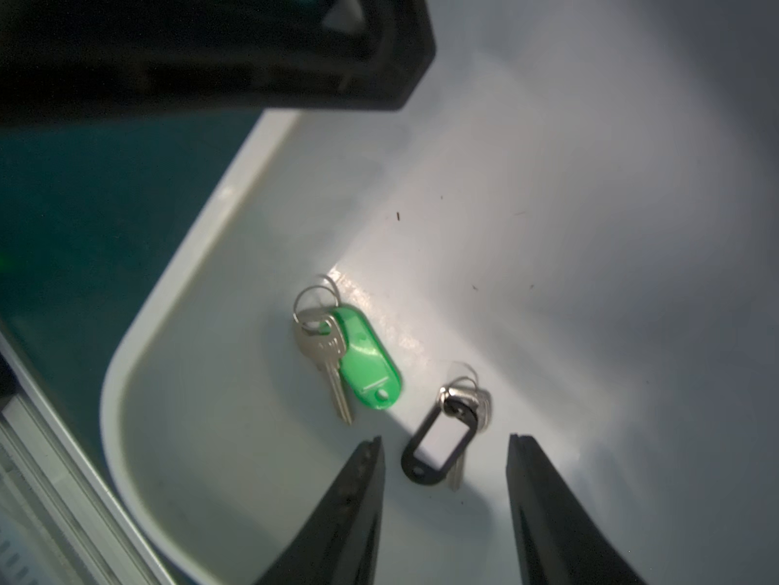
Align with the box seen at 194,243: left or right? left
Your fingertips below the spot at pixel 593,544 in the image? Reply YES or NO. NO
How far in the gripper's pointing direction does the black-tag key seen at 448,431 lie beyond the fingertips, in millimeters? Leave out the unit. 49
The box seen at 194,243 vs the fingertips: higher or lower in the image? higher
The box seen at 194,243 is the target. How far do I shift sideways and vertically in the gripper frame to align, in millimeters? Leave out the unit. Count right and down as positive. (-58, -63)
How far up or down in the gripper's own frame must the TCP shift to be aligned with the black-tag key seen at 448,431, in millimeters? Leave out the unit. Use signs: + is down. 40
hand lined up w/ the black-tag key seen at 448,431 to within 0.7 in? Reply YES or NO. NO
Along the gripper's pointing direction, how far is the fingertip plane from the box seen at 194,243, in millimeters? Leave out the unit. 6
